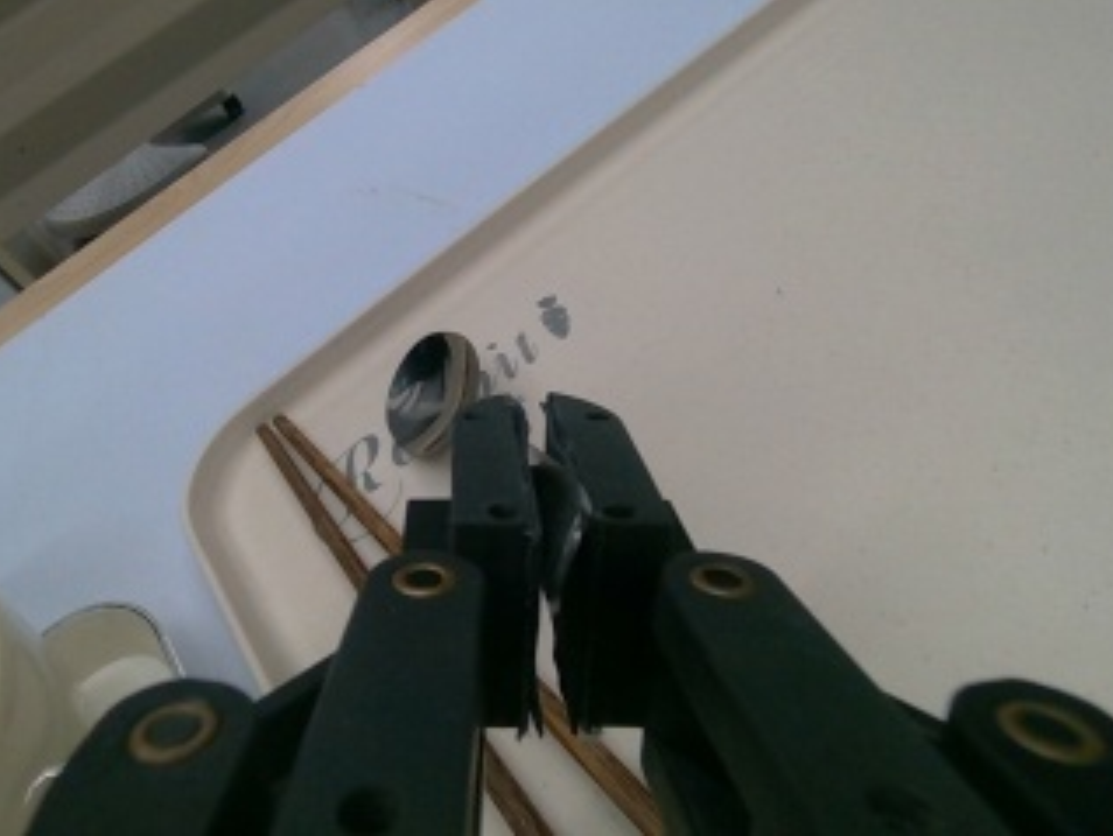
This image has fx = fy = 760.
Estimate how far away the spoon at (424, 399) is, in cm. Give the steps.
Actual size ≈ 3.5 cm
Edges: (395, 444), (465, 339)
Size in pixels = √((465 - 395)² + (444 - 339)²) = 126 px
Depth = focal length × actual size / size in pixels = 760 × 3.5 / 126 = 21.1 cm
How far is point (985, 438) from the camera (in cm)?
16.4
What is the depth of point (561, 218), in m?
0.265
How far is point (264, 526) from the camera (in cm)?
22.4
